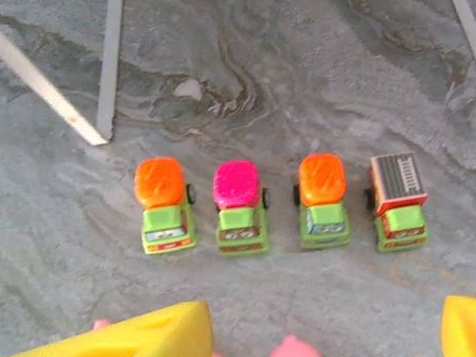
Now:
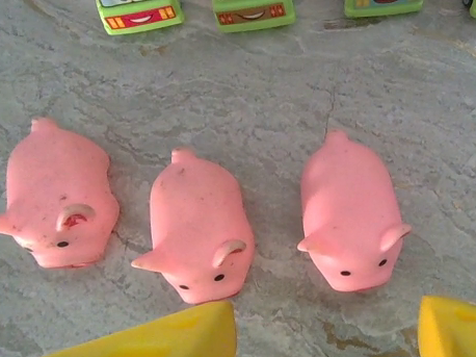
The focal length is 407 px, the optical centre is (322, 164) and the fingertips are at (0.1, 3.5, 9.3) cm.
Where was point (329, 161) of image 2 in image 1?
[285, 355]
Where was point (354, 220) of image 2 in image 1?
out of view
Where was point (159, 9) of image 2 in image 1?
[182, 240]
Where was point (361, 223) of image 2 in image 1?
out of view
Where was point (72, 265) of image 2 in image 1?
out of view
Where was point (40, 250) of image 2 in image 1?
out of view
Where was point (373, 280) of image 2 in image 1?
out of view
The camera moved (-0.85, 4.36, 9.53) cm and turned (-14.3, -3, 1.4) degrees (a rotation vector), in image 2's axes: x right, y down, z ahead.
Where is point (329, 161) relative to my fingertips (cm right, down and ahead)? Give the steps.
Same point in image 1: (285, 355)
Lens distortion: small
With the camera's turn undone = (285, 355) rotated by (14.3, 3, -1.4) degrees = (312, 242)
Parallax in y = 242 - 161 = 81 px
Pixels from centre = 242 - 164 = 78 px
Depth = (focal length * move down - pixels from centre * move ahead) / parallax = (407 * 4.36 - 78 * 9.53) / 81 = (1774.52 - 743.34) / 81 = 1031.18 / 81 = 12.7 cm
Right of the camera = (x - centre x) * depth / focal length = (329 - 322) * 12.7 / 407 = 0.2 cm
Down from the camera = (y - centre y) * depth / focal length = (161 - 164) * 12.7 / 407 = -0.1 cm
From the fingertips = (right, down, depth) - fingertips = (0.2, -0.1, 12.7) - (0.1, 3.5, 9.3) = (0.1, -3.6, 3.4) cm
Is that point where the fingertips would close? no
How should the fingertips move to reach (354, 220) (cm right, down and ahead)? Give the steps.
Same point in image 1: out of view, so can't triangulate
Depth ≈ 11.8 cm
Right of the camera = (x - centre x) * depth / focal length = (354 - 322) * 11.8 / 407 = 0.9 cm
Down from the camera = (y - centre y) * depth / focal length = (220 - 164) * 11.8 / 407 = 1.6 cm
From the fingertips = (right, down, depth) - fingertips = (0.9, 1.6, 11.8) - (0.1, 3.5, 9.3) = (0.8, -1.9, 2.5) cm
Is that point where the fingertips would close? no
